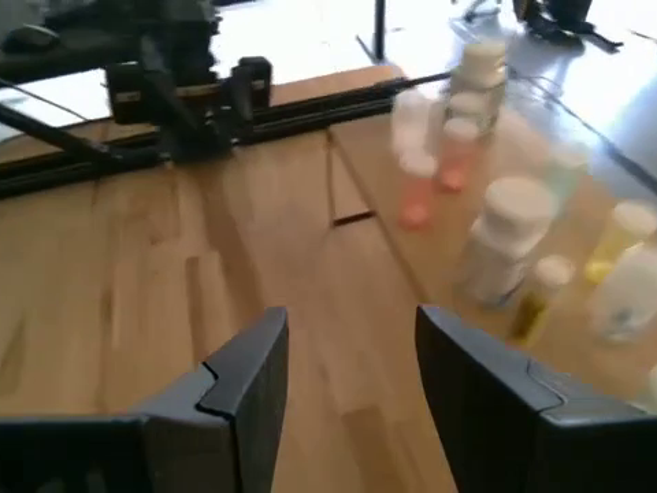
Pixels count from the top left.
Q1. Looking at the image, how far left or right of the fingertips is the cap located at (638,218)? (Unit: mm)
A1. Right 194 mm.

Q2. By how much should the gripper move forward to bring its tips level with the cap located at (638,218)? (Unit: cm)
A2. 17.4 cm.

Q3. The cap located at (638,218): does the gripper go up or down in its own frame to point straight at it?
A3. Down.

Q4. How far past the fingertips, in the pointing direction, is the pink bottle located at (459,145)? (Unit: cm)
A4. 27.0 cm.

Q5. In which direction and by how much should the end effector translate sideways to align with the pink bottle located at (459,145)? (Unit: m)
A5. Right 0.104 m.

